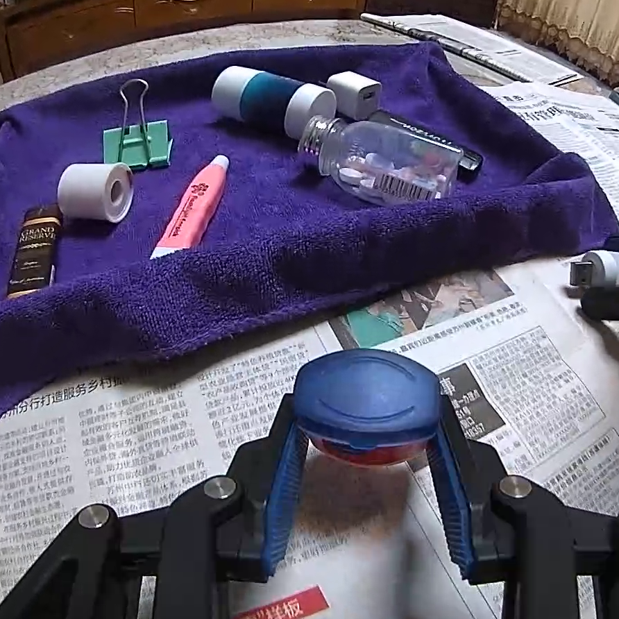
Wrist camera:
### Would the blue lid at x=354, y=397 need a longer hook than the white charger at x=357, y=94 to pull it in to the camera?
no

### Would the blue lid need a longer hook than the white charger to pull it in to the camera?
no

